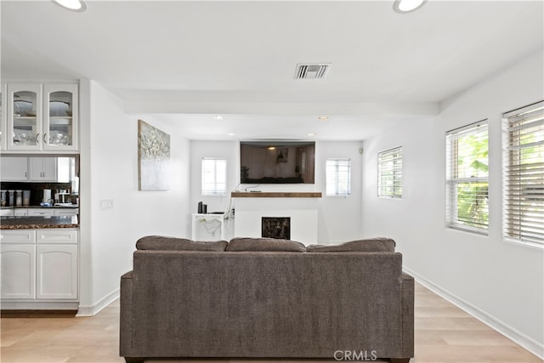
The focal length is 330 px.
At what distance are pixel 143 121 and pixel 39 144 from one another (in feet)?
4.65

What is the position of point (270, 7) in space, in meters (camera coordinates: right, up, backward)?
(-0.01, 1.04, -1.96)

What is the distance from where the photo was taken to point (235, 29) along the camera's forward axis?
87.5 inches

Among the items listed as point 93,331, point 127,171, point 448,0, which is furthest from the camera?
point 127,171

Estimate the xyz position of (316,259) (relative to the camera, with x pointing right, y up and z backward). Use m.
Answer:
(0.32, -0.55, -2.31)

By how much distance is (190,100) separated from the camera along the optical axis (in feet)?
12.6

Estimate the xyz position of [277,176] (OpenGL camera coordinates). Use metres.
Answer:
(0.12, 0.11, -7.04)

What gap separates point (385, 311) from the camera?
2289 mm

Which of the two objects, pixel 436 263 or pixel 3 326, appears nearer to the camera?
pixel 3 326

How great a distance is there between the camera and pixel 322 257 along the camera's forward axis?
7.59ft

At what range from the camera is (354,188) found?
287 inches

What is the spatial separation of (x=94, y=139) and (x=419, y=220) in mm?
4181

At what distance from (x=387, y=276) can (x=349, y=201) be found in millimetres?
5066

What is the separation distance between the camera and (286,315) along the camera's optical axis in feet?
7.54

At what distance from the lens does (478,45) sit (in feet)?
8.01

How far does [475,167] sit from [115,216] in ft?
13.1

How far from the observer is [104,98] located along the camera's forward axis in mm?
3520

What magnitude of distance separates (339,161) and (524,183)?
4640 millimetres

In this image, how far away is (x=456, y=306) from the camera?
3.58 meters

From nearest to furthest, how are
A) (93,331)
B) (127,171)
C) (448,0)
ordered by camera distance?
(448,0) < (93,331) < (127,171)

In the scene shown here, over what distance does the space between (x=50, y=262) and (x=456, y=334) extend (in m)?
3.91

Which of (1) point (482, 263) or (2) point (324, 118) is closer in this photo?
(1) point (482, 263)

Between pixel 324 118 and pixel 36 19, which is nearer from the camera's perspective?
pixel 36 19
